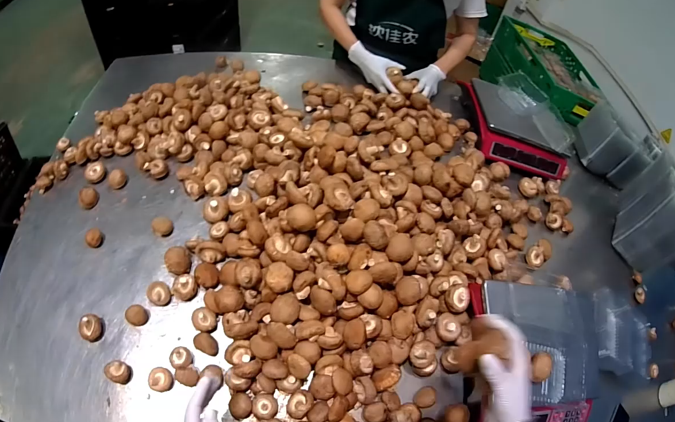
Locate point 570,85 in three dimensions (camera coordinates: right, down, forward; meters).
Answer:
(1.131, -0.649, 1.372)

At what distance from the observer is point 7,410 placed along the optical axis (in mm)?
373

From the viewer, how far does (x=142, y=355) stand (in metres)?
0.505

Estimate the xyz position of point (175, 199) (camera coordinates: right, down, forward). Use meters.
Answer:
(-0.339, -0.033, 0.697)

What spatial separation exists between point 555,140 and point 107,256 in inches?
46.28

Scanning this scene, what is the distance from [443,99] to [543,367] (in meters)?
0.886

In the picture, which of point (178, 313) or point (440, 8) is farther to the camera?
point (440, 8)

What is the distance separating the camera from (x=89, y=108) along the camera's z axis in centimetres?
88.6

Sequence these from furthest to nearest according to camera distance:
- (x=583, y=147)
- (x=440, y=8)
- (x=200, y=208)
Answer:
(x=583, y=147) → (x=440, y=8) → (x=200, y=208)

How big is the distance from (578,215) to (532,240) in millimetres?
286

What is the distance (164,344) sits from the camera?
526 millimetres

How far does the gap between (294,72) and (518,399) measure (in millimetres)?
989

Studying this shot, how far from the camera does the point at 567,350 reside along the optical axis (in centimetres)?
51.5

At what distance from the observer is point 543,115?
94.6cm

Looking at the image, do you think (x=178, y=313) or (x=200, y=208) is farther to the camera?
(x=200, y=208)

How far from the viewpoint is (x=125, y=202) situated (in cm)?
67.5

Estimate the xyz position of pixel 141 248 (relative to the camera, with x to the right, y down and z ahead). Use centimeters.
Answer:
(-38.6, 6.5, 62.4)

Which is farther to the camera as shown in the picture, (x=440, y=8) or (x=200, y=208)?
(x=440, y=8)

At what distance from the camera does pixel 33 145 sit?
1.781 m

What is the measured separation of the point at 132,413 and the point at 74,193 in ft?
1.720

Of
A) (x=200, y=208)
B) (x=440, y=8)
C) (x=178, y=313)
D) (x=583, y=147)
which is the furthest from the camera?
(x=583, y=147)

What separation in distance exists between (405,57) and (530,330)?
0.781 meters

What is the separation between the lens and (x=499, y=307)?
540mm
